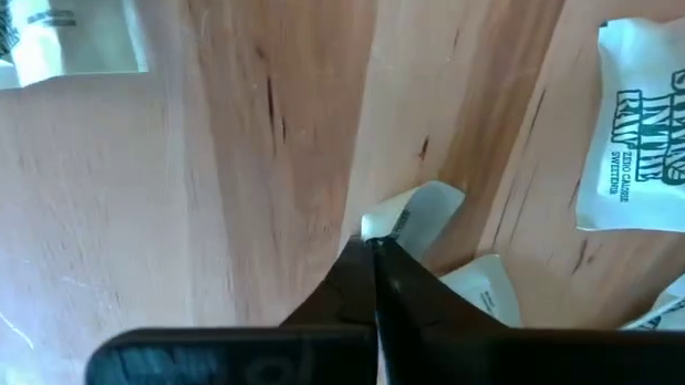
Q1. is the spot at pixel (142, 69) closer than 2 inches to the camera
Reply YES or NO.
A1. NO

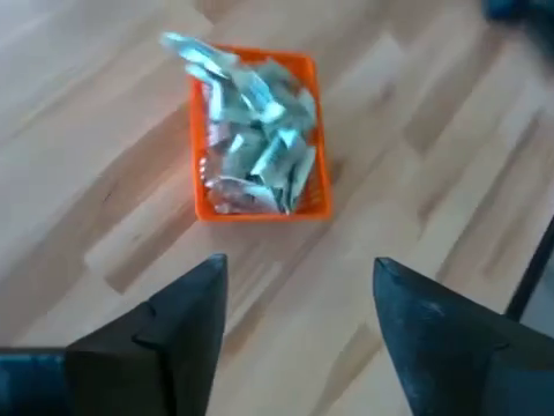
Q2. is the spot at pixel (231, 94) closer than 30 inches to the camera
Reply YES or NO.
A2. YES

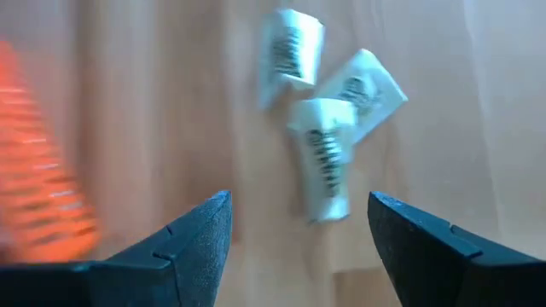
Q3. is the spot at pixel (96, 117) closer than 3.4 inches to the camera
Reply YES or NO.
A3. NO

